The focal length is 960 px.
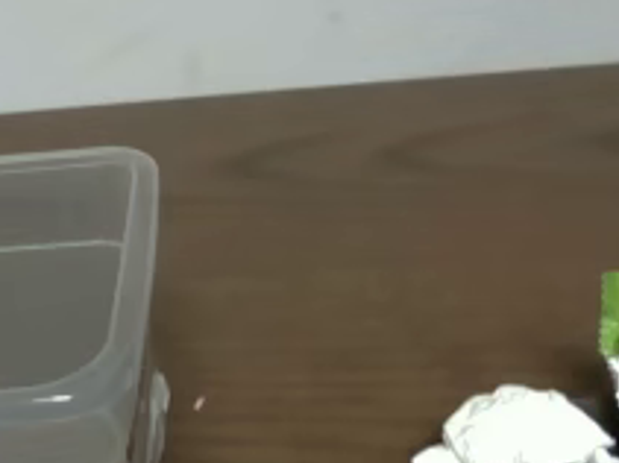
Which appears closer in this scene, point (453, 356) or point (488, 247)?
point (453, 356)

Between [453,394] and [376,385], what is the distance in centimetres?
2.8

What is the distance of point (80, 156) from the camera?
315mm

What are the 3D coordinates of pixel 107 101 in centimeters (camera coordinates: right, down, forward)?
(-13.0, -8.2, 60.5)

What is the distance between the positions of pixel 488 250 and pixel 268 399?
136mm

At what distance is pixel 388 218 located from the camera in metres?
0.466

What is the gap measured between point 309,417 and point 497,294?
10.7 centimetres

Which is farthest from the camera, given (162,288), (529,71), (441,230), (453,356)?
(529,71)

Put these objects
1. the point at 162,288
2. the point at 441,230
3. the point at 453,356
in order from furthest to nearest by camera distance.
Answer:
1. the point at 441,230
2. the point at 162,288
3. the point at 453,356

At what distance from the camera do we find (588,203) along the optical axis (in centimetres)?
46.6

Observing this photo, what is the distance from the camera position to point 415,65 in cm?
60.3

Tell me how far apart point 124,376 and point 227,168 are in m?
0.302

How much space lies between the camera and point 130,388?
23.1 centimetres

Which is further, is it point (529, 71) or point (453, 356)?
point (529, 71)

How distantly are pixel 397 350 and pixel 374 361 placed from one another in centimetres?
1.1

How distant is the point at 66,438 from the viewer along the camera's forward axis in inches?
8.80

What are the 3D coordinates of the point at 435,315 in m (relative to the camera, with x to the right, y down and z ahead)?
(0.050, 0.035, 0.398)

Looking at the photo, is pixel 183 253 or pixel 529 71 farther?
pixel 529 71

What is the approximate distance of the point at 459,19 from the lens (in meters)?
0.590

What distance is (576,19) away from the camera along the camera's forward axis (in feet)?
1.950

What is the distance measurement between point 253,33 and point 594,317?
289 millimetres

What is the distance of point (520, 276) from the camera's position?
0.418 meters

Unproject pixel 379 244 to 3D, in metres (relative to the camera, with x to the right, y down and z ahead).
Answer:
(0.031, 0.007, 0.446)
